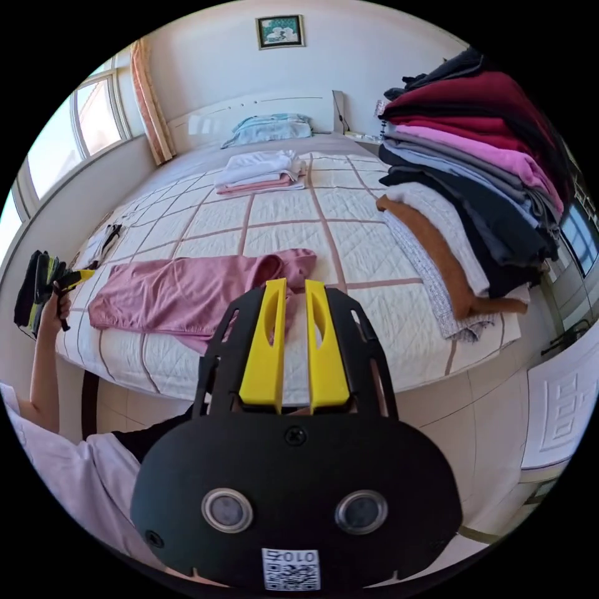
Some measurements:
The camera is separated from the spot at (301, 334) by 0.324 m.
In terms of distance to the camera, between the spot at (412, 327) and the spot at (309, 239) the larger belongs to the spot at (309, 239).
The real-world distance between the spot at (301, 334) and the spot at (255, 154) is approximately 0.888 m.
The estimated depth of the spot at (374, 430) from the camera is 0.045 m.
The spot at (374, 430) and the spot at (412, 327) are 0.337 m apart.
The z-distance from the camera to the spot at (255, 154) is 0.648 m.
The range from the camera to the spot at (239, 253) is 0.432 m.
